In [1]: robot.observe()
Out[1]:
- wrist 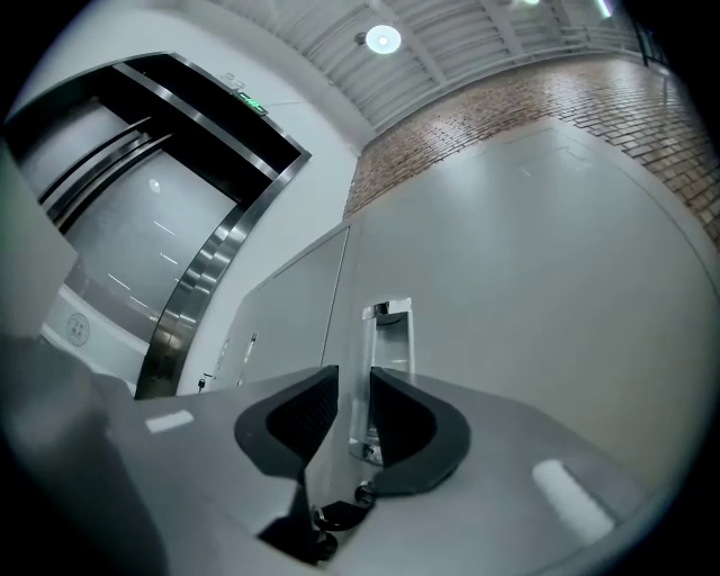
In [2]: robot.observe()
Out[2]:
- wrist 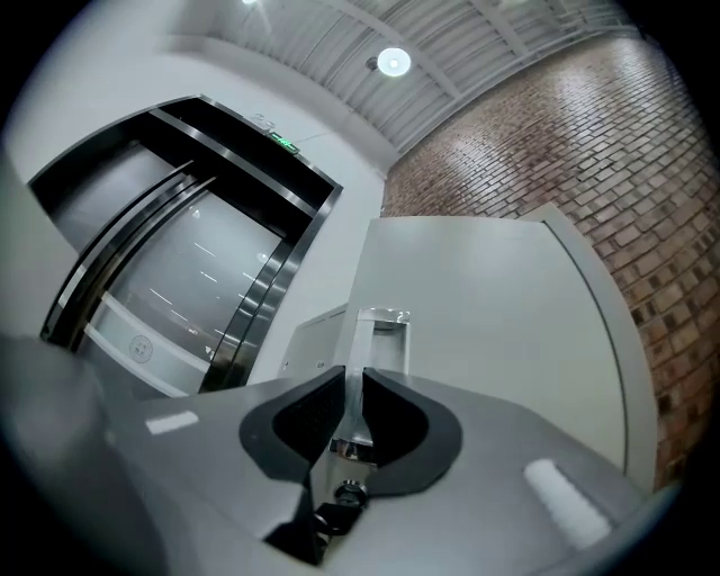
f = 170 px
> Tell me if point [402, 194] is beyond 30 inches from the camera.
Yes
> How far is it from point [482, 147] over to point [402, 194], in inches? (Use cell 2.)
It comes to 36.7 inches.
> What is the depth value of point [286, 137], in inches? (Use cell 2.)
It's 54.7 inches away.
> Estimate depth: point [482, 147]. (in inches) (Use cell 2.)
It's roughly 39.1 inches from the lens.
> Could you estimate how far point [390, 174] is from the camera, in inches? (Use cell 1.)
Maybe 49.8 inches.
